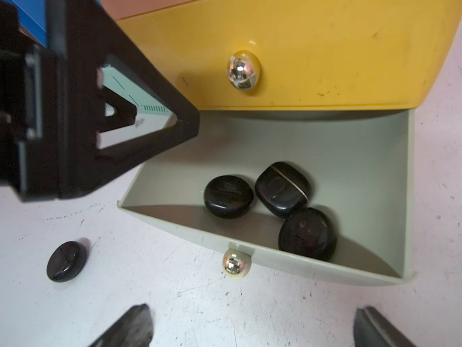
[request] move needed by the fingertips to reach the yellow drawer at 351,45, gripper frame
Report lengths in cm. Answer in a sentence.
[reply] It's 5.2 cm to the right, 9.7 cm up and 8.8 cm forward.
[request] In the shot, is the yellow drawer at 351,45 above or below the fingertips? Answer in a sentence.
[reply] In the shot, the yellow drawer at 351,45 is above the fingertips.
